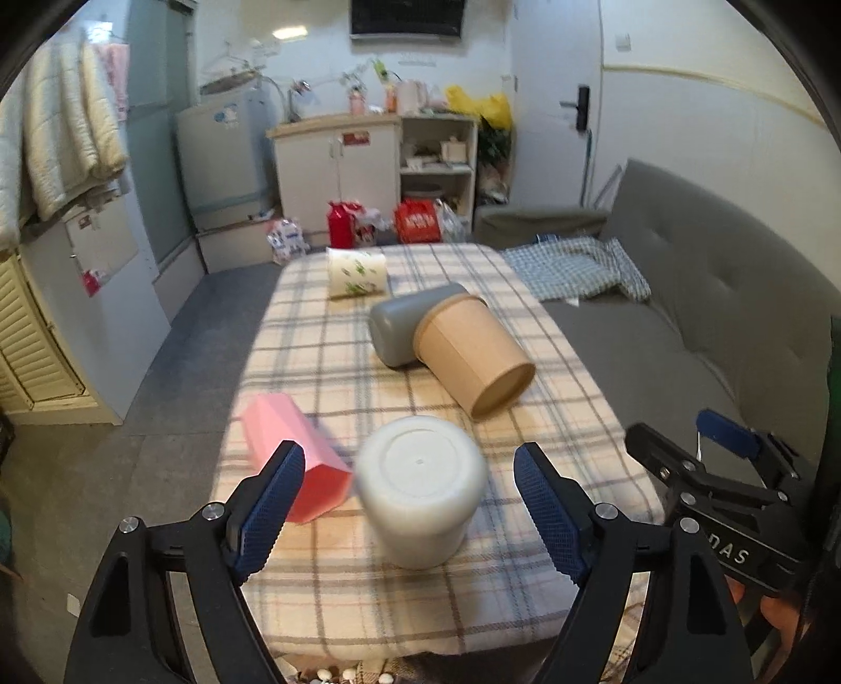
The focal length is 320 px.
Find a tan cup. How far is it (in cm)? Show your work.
Location: (462, 343)
Edges: (441, 381), (504, 329)
Size in the image = √((504 - 441)² + (381 - 329)²) = 82 px
Real size ≈ 7.2 cm
Distance = focal length · real size / size in the image = 320 · 7.2 / 82 = 28.1 cm
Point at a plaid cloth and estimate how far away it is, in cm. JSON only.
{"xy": [325, 594], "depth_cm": 17.7}
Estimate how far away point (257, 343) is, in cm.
37.7
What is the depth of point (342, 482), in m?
0.218
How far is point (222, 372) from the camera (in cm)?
106.9
